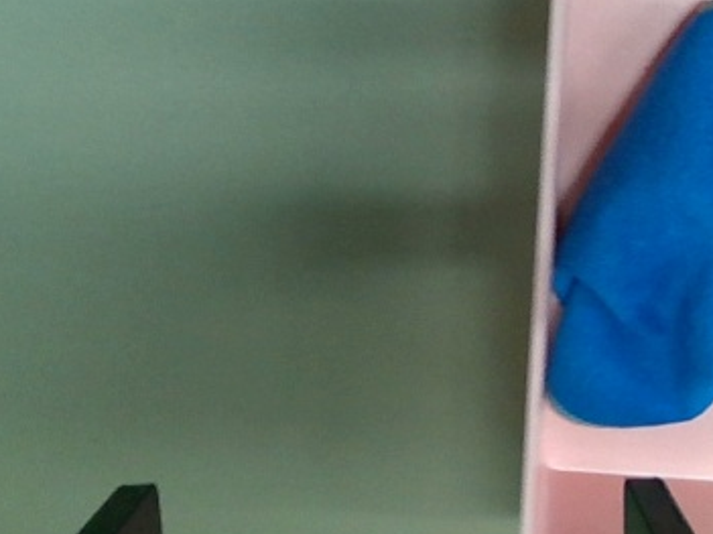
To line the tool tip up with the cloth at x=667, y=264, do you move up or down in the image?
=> up
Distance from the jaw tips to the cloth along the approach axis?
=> 0.186 meters
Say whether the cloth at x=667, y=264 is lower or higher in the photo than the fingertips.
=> higher
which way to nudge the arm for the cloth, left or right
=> right
